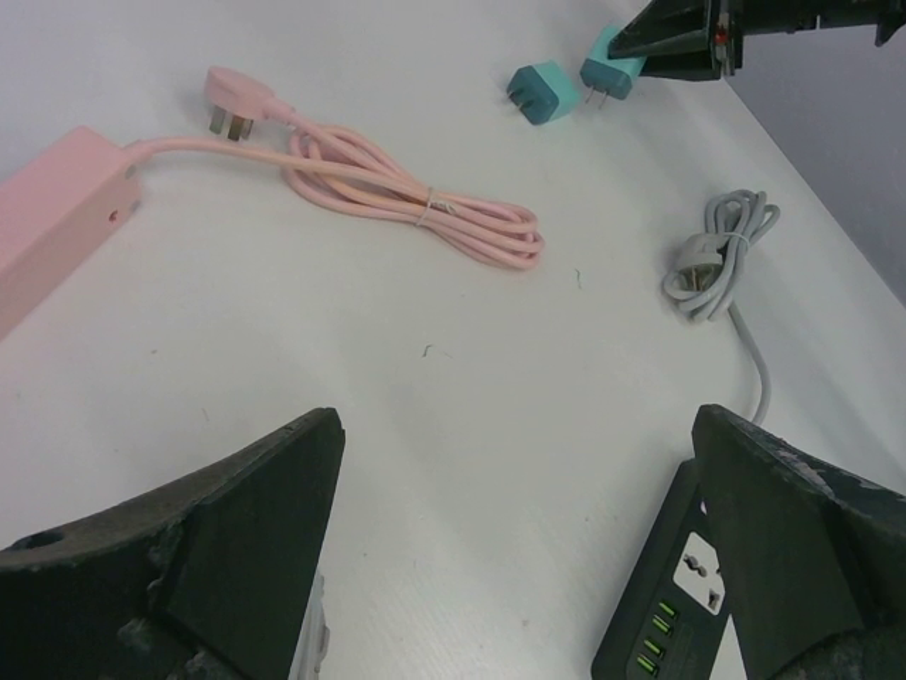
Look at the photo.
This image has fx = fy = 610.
Input: What's the horizontal offset of the plug at <542, 91> from the tool tip in this view in millimetres?
Output: right: 19
Input: Question for the scene: gripper goes 180 mm ahead in its facing direction — is the plug at <542, 91> still beyond it?
Output: yes
Input: What about the pink power strip at <4, 254>, within 500 mm of the jaw tips?
Output: yes
